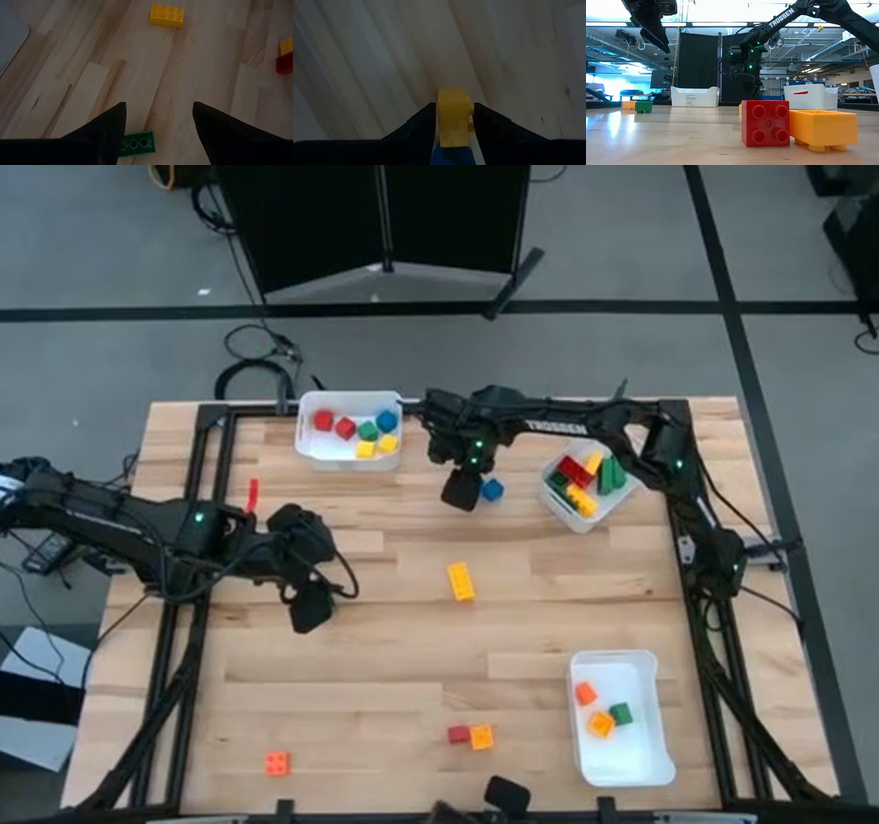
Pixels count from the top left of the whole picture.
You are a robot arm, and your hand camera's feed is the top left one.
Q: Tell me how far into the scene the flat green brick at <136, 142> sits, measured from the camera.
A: Approximately 222 millimetres
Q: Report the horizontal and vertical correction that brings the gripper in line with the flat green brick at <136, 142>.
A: 27 millimetres left; 102 millimetres down
